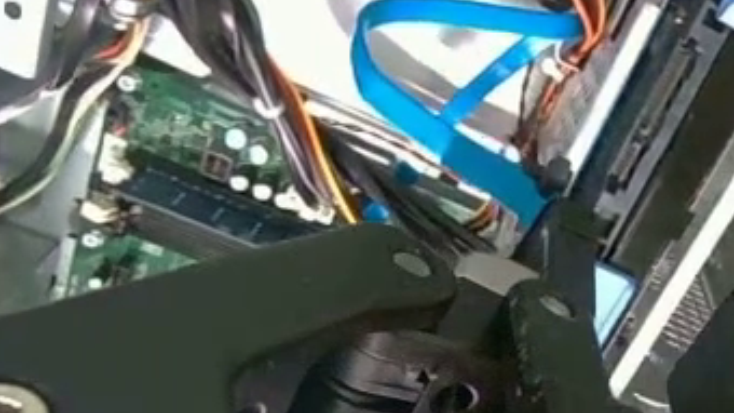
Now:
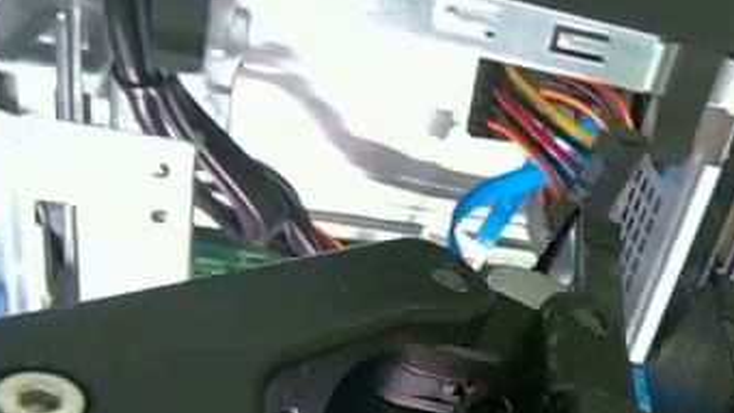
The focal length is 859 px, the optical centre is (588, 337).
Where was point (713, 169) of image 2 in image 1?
[652, 9]
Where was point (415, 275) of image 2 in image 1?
on the gripper
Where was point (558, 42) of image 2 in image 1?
out of view
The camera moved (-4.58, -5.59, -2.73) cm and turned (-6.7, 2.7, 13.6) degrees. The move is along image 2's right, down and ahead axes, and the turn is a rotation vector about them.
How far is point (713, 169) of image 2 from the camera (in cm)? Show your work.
Same point in image 1: (652, 9)
Lens distortion: small
Corrected for the turn = (652, 9) rotated by (6.7, -2.7, -13.6) degrees = (519, -112)
Shift in y = -112 - 169 = -281 px
Pixels from centre = -112 - 337 = -449 px
Depth = (focal length · move down - pixels from centre · move ahead) / shift = (859 · (-5.59) - (-449) · (-2.73)) / (-281) = (-4801.81 - 1225.77) / (-281) = -6027.58 / (-281) = 21.5 cm
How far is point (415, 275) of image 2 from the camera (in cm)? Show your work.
Same point in image 1: it moves with the camera, so can't triangulate
Estimated depth ≈ 11.6 cm
